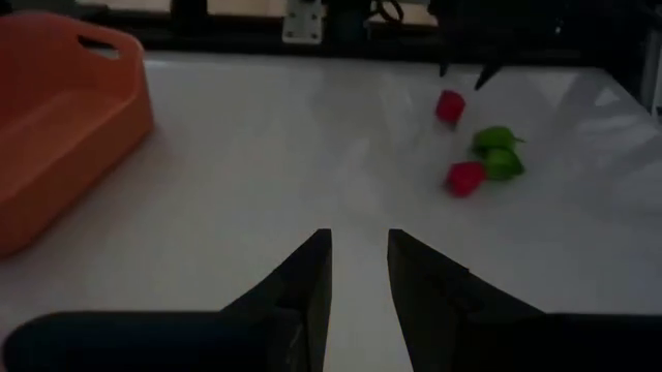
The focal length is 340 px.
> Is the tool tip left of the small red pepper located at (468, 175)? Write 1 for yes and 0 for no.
1
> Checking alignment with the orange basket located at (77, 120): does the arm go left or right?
left
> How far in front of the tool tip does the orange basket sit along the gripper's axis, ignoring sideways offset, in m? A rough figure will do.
0.23 m
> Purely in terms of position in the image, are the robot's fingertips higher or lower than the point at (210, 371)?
higher
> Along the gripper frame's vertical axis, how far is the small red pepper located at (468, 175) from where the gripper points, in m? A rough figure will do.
0.03 m down
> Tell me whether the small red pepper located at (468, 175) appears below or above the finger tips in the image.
above
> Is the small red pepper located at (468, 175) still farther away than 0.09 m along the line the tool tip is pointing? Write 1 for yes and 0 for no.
1
